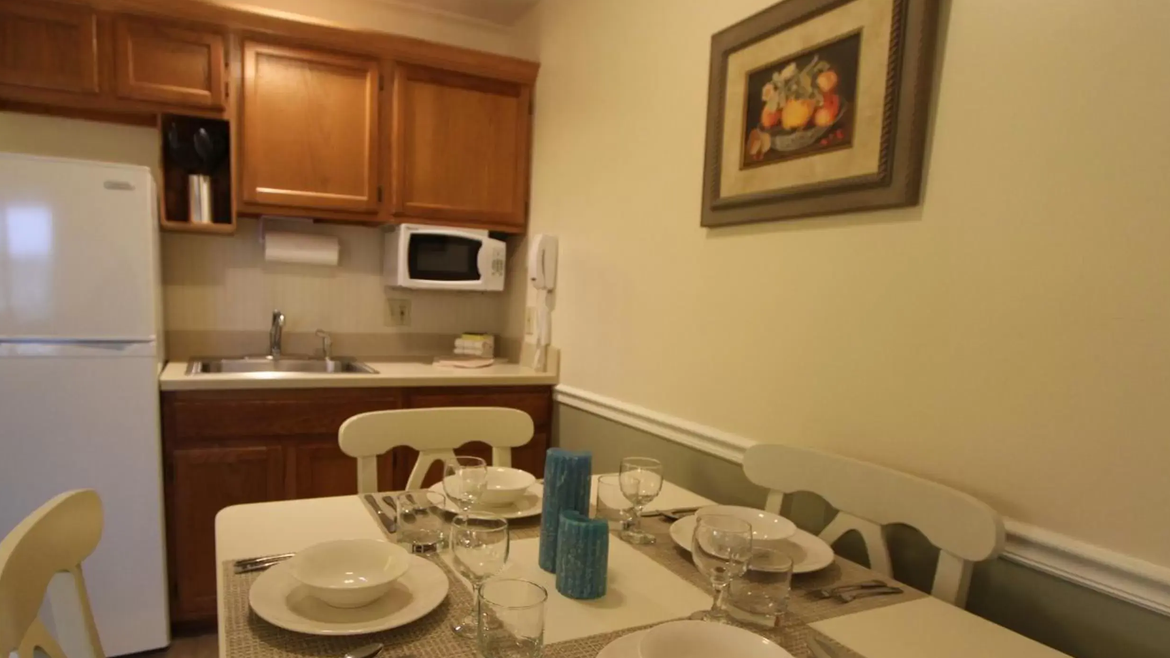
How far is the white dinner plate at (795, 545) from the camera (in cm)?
111.5
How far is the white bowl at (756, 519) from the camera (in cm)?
117.9
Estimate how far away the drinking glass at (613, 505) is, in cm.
134.1
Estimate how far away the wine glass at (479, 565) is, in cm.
94.2
